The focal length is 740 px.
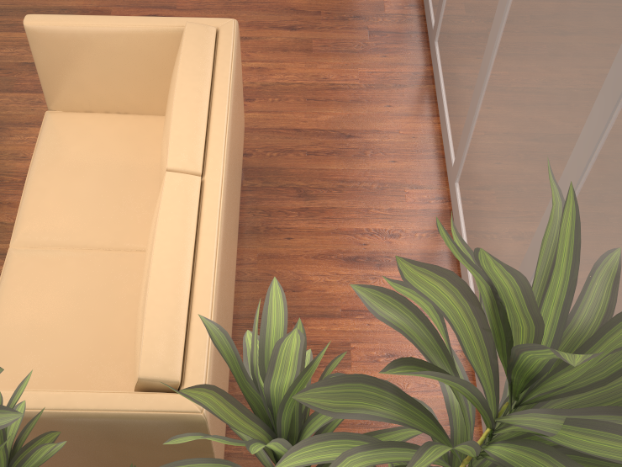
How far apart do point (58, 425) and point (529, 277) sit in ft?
4.95

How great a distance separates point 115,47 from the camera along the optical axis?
3124 mm

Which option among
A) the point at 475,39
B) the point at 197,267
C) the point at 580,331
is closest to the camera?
the point at 580,331

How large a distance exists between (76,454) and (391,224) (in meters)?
1.86

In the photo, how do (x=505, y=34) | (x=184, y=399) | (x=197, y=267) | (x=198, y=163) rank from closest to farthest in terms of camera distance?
1. (x=184, y=399)
2. (x=197, y=267)
3. (x=198, y=163)
4. (x=505, y=34)

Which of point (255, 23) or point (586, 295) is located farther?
point (255, 23)

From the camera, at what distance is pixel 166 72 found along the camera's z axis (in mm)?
3207

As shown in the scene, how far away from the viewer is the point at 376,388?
1075 millimetres

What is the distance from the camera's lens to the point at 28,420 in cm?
202

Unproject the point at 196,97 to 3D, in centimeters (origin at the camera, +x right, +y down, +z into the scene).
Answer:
(-42, -49, 277)

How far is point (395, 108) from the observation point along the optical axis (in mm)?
4018

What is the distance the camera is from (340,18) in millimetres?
4478

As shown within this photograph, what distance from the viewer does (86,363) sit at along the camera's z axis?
8.25 ft

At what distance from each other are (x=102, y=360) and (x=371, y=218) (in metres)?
1.51

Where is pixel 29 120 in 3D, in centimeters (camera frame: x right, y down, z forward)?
(-144, -57, 386)

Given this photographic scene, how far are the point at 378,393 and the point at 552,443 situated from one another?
0.26m

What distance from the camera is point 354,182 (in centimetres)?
367

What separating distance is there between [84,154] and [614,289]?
2.49 m

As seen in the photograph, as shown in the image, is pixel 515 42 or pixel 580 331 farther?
pixel 515 42

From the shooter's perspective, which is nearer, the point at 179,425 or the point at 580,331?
the point at 580,331

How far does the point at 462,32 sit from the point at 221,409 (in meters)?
2.62

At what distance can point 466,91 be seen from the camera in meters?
3.40

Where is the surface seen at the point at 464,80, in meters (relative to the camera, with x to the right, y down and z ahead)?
(0.68, -0.68, 3.46)
